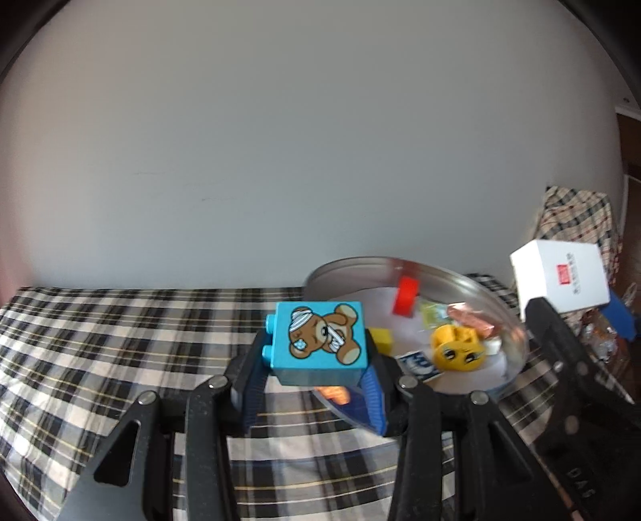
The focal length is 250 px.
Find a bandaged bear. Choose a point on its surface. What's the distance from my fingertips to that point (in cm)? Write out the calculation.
Where the fingertips would meet: pixel (313, 337), depth ≈ 13.1 cm
Bandaged bear: pixel (321, 341), depth ≈ 9.4 cm
Forward = object depth − fingertip depth = 9.4 − 13.1 = -3.7 cm
Right of the fingertips ≈ 0.3 cm
Down from the fingertips ≈ -0.8 cm
Distance = √(forward² + right² + down²) = √((-3.7)² + 0.3² + (-0.8)²) = 3.8 cm
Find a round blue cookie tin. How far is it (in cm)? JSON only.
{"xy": [509, 317], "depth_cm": 22.8}
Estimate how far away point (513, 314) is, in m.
0.22
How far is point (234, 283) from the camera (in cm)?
37.5
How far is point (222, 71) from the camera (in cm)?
24.4
